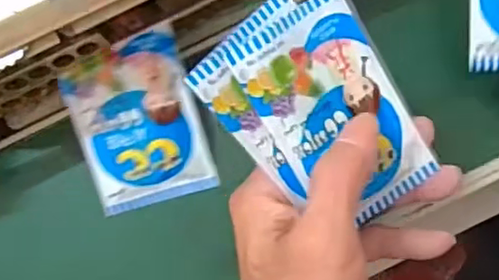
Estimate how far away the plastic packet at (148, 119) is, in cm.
35.1
